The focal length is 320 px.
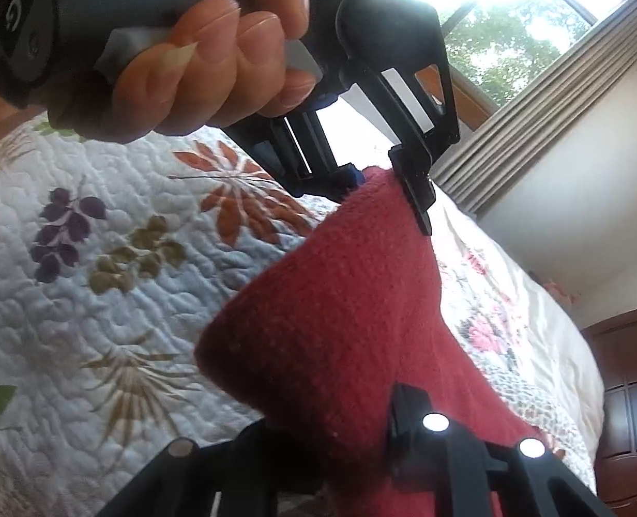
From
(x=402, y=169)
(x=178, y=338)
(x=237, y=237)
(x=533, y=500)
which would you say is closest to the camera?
(x=533, y=500)

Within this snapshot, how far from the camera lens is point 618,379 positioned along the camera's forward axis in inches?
32.60

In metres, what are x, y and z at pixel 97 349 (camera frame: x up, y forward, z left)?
(-0.063, 0.190, 0.170)

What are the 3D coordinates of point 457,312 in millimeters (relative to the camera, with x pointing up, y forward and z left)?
(-139, 769, -366)

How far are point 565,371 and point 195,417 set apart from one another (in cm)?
112.8

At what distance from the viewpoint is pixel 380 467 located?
2.89 inches

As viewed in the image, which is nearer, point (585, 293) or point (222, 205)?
point (222, 205)

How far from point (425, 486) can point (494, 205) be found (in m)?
1.847

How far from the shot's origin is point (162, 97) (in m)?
0.071

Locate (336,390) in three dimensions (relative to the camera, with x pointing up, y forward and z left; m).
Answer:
(-0.033, 0.074, -0.004)

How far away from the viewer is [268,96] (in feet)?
0.321

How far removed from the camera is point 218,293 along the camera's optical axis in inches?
10.44

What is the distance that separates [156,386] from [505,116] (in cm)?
176.8

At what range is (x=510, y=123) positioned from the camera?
1.325 metres

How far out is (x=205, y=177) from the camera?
12.11 inches

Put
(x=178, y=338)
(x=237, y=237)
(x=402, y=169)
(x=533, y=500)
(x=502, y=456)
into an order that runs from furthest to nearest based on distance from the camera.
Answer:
(x=237, y=237) > (x=178, y=338) > (x=402, y=169) > (x=502, y=456) > (x=533, y=500)

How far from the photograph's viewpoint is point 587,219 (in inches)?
53.81

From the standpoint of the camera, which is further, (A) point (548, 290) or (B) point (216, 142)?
(A) point (548, 290)

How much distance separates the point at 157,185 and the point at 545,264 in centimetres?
209.9

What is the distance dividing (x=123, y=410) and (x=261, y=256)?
0.606 ft

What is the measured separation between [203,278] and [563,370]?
1.114 m

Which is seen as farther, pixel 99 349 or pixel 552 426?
pixel 552 426

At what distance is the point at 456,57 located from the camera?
1493 millimetres
